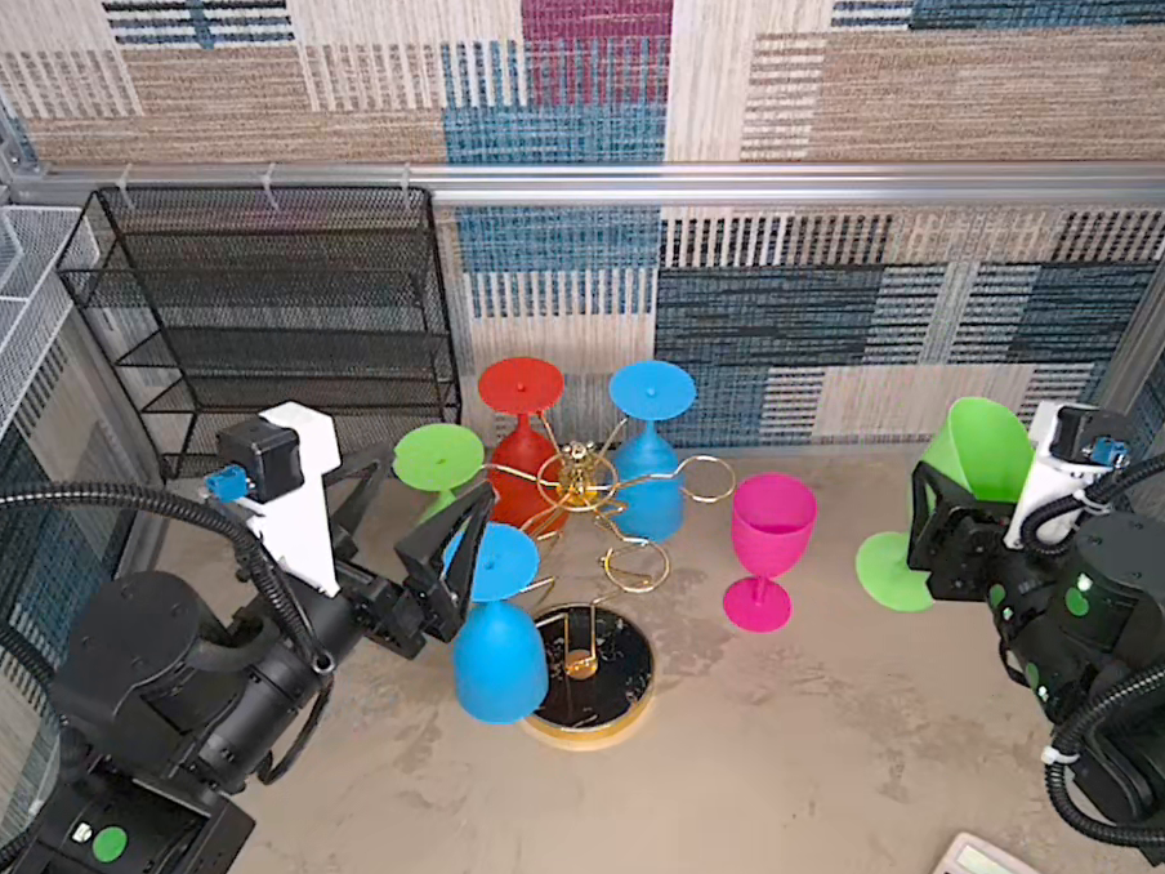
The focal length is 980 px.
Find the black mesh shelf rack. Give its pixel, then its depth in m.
(204, 307), 1.090 m
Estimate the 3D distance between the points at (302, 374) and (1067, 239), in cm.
87.1
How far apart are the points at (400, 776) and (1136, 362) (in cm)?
95.7
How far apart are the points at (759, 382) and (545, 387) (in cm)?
41.9
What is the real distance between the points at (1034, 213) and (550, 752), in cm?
75.0
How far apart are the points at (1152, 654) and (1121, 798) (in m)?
0.076
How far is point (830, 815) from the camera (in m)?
0.932
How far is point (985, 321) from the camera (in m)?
1.132
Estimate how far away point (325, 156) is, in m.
0.953
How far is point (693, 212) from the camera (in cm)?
101.5
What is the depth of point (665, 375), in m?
0.873
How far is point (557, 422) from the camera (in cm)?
123.3
